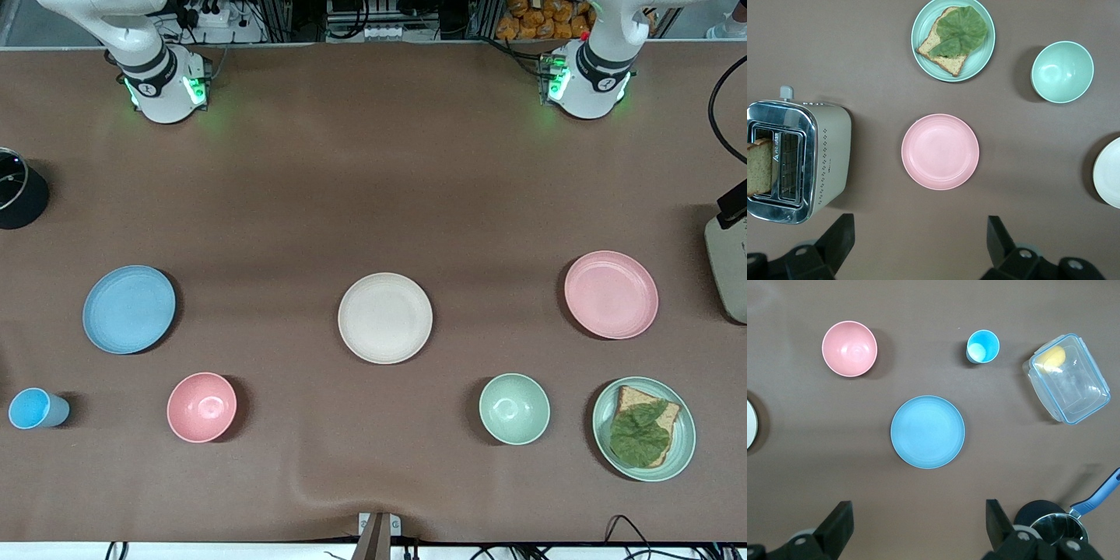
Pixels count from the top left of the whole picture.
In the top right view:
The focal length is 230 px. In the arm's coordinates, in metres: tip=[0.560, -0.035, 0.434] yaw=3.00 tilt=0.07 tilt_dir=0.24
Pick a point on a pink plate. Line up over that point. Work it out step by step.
Pink plate: pixel (939, 151)
Where the gripper would land: (941, 147)
Gap right in the picture ≈ -0.005 m
Gap up in the picture ≈ -0.012 m
Picture right, in the arm's axes = (cos(yaw), sin(yaw)) = (cos(3.00), sin(3.00)) = (-0.990, 0.141)
Picture up, in the arm's axes = (-sin(yaw), cos(yaw)) = (-0.141, -0.990)
Move = gap right · picture right + gap up · picture up = -0.005 · (-0.990, 0.141) + (-0.012) · (-0.141, -0.990) = (0.007, 0.011) m
New position = tip + move = (0.560, -0.035) + (0.007, 0.011) = (0.567, -0.024) m
Distance to move = √(0.007² + 0.011²) = 0.013 m
Lined up before the move (within 0.02 m)? 0.013 < 0.02, so yes
